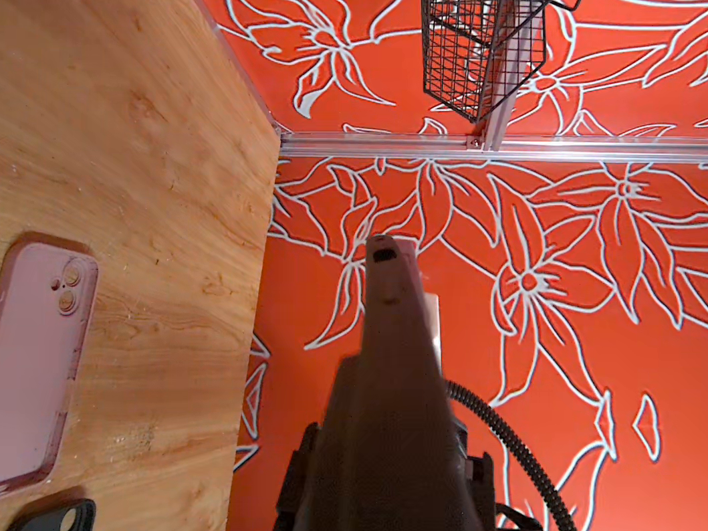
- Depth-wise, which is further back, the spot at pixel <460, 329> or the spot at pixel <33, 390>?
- The spot at pixel <460, 329>.
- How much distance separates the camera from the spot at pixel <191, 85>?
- 51.0 centimeters.
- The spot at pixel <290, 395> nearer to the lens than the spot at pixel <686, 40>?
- No.
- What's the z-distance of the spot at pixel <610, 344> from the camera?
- 73.3 centimeters.
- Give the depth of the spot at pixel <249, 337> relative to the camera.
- 73.1 centimeters.
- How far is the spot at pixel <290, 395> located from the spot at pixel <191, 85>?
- 49.9 centimeters.
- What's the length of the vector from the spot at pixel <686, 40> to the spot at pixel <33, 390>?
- 75.7 centimeters.
